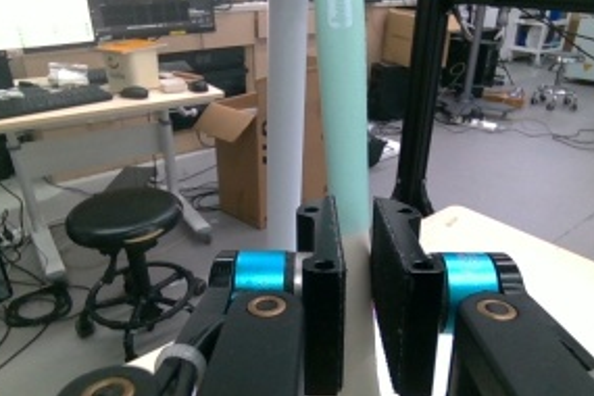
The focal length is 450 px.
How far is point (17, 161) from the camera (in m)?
1.732
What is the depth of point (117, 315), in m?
1.492
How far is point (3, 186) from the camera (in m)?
2.387
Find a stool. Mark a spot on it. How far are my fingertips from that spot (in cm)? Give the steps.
Where the fingertips would meet: at (349, 245), depth ≈ 11.4 cm
Stool: at (124, 217), depth ≈ 123.3 cm
Forward = object depth − fingertip depth = 123.3 − 11.4 = 111.9 cm
Right of the fingertips ≈ -52.0 cm
Down from the fingertips ≈ 0.0 cm
Distance = √(forward² + right² + down²) = √(111.9² + (-52.0)² + 0.0²) = 123.4 cm
